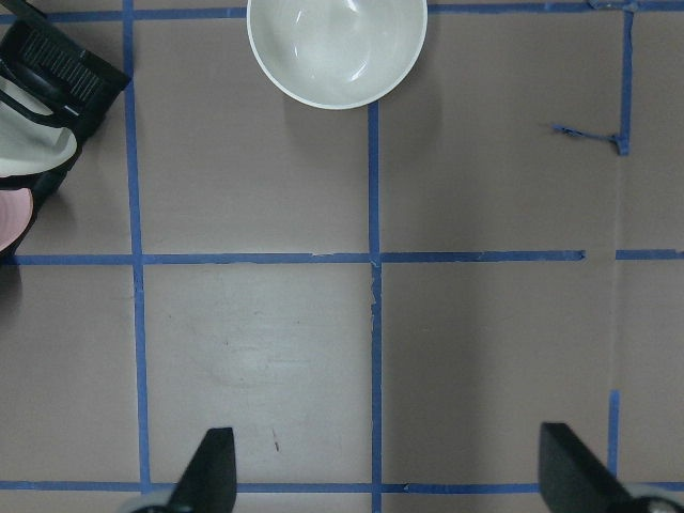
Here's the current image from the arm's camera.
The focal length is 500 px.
the point at <56, 64> observed depth:
46.5 cm
camera range to the point at <252, 250>:
49.6 cm
sensor-to-point at <235, 74> distance:
47.5 cm
depth to the point at <579, 280>:
49.4 cm
the point at <638, 195> z distance from camera:
48.2 cm
depth reading for the point at <255, 477>:
52.5 cm
depth at the point at <31, 74>:
46.5 cm
